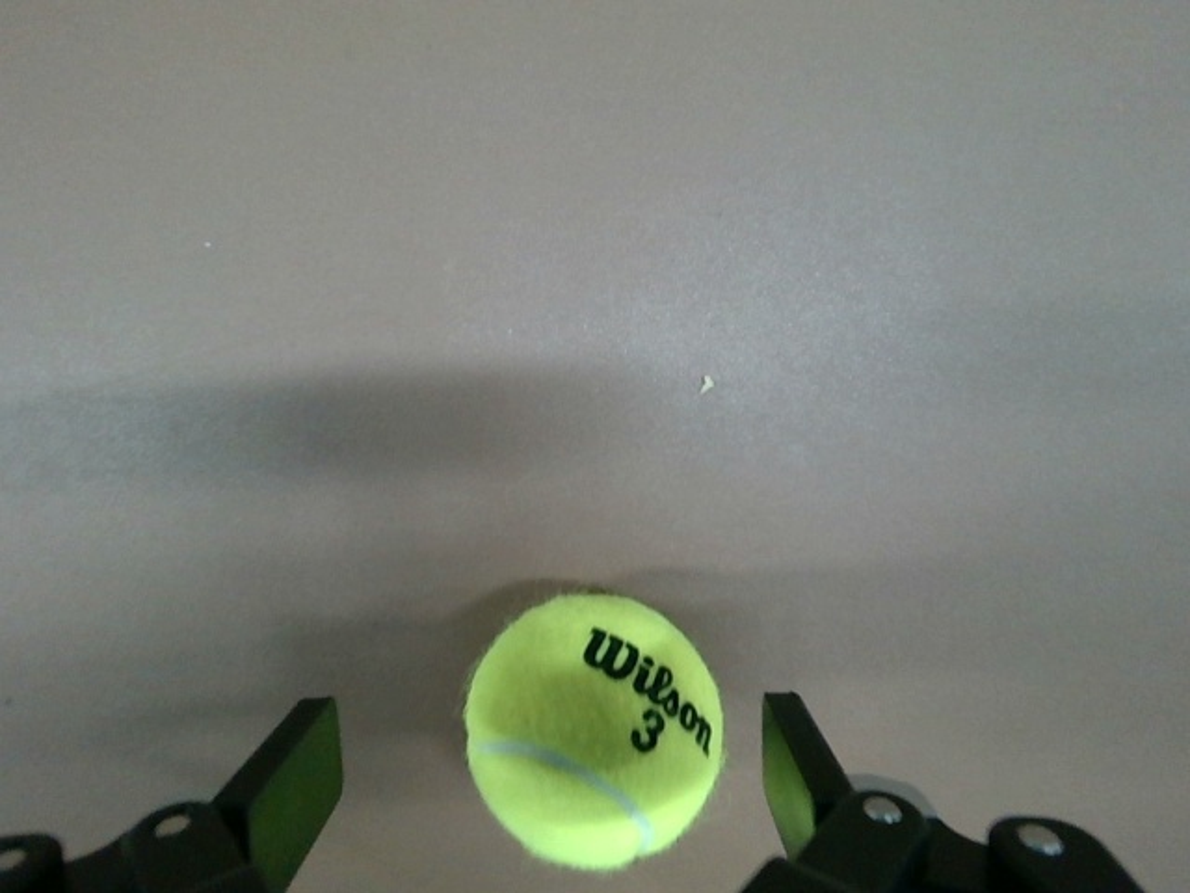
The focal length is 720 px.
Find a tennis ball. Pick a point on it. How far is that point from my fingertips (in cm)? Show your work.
Where the fingertips would meet: pixel (551, 711), depth: about 16.4 cm
Tennis ball: pixel (592, 715), depth: about 16.6 cm
Ahead = object depth - fingertip depth = 16.6 - 16.4 = 0.2 cm
Right of the fingertips: about 0.9 cm
Down from the fingertips: about 0.2 cm
Straight-line distance = sqrt(ahead^2 + right^2 + down^2) = sqrt(0.2^2 + 0.9^2 + 0.2^2) = 0.9 cm
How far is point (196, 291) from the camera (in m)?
0.212
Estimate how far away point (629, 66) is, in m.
0.210
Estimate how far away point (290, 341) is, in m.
0.213
